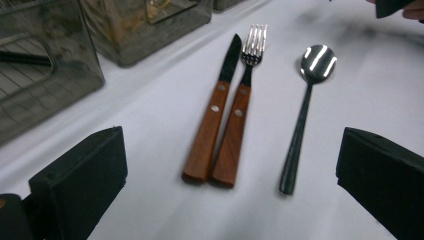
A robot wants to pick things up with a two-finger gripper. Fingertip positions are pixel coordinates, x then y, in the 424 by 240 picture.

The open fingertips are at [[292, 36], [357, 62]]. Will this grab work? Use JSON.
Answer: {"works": false, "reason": "misses"}

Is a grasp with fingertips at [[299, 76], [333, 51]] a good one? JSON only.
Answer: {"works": false, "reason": "slips"}

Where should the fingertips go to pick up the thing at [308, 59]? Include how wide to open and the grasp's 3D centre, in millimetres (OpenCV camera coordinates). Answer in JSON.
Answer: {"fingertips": [[282, 55], [351, 78]], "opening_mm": 75, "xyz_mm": [114, -58, 234]}

